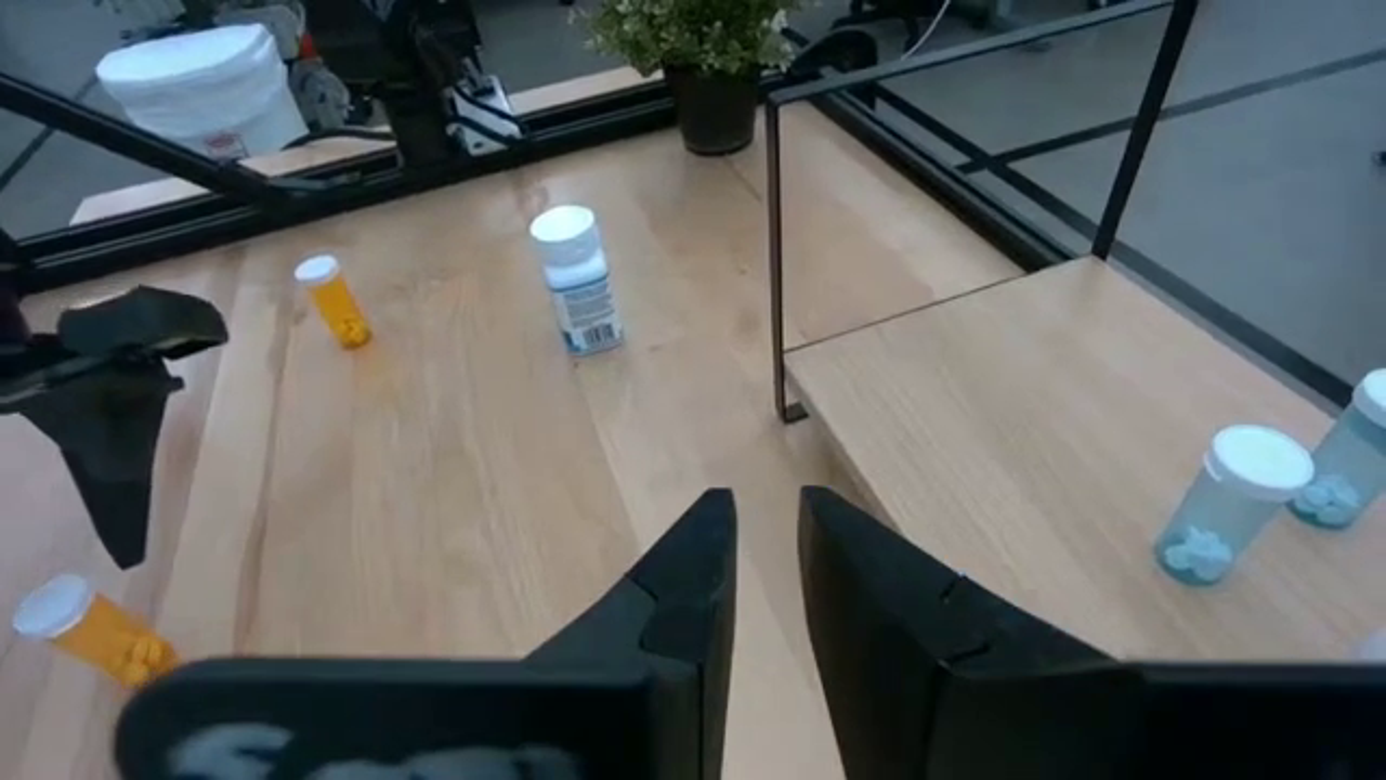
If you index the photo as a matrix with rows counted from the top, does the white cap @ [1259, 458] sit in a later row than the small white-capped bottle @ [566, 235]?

yes

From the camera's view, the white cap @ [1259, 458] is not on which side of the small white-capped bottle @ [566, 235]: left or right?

left

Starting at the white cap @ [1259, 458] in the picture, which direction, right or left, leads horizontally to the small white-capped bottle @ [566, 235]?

left

